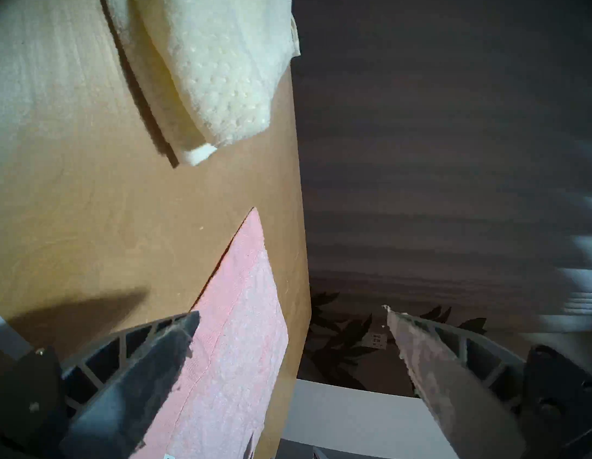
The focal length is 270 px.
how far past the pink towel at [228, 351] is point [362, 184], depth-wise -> 829mm
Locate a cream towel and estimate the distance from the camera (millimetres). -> [220, 69], 142mm
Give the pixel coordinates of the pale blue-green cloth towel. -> No pale blue-green cloth towel in view, so I can't say.
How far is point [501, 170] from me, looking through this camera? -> 934mm
